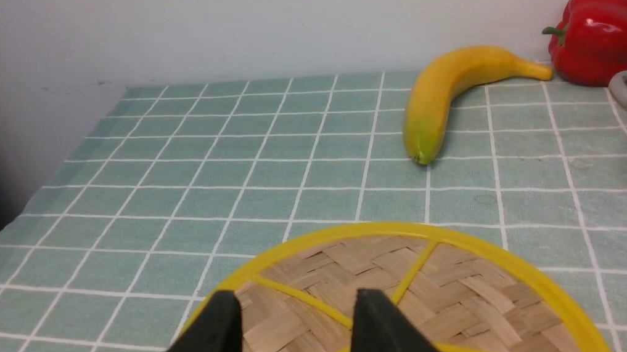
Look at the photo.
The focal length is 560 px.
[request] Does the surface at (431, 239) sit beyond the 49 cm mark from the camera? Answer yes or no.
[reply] No.
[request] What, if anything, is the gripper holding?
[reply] The gripper isn't holding anything.
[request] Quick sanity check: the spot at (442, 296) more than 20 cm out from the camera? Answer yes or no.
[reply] Yes.
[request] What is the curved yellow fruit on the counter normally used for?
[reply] Eating
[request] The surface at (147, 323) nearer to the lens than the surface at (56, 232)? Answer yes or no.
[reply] Yes.
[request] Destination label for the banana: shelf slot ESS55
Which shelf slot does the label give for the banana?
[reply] The label gives shelf slot ESS55.
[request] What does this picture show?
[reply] A gripper's dark fingers are over a round, yellow-rimmed woven item on a green tiled counter, with a banana and a red pepper near the back wall.
